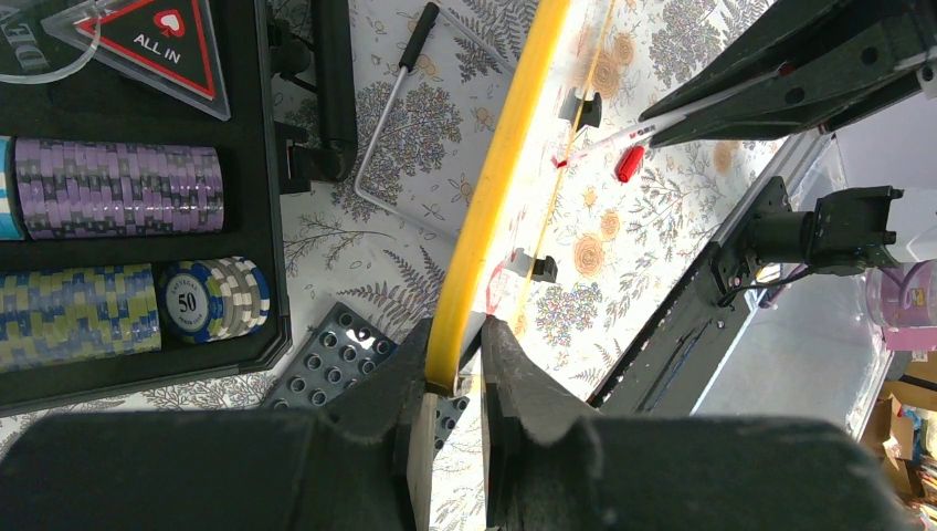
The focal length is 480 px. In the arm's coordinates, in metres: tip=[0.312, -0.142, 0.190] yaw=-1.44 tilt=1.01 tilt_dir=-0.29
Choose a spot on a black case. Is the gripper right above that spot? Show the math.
Black case: pixel (98, 107)
Where the gripper would land: (310, 302)
Gap right in the image: about -0.103 m
Gap up in the image: about 0.088 m
Image right, in the arm's axes = (cos(yaw), sin(yaw)) = (cos(-1.44), sin(-1.44)) = (0.130, -0.991)
Image up, in the arm's axes = (-sin(yaw), cos(yaw)) = (0.991, 0.130)
Move = gap right * image right + gap up * image up = -0.103 * (0.130, -0.991) + 0.088 * (0.991, 0.130) = (0.074, 0.114) m
Target = tip + move = (0.312, -0.142) + (0.074, 0.114) = (0.386, -0.028) m
Distance to move = sqrt(0.074^2 + 0.114^2) = 0.136 m
Lined up (within 0.02 m)? 0.136 >= 0.02, so no
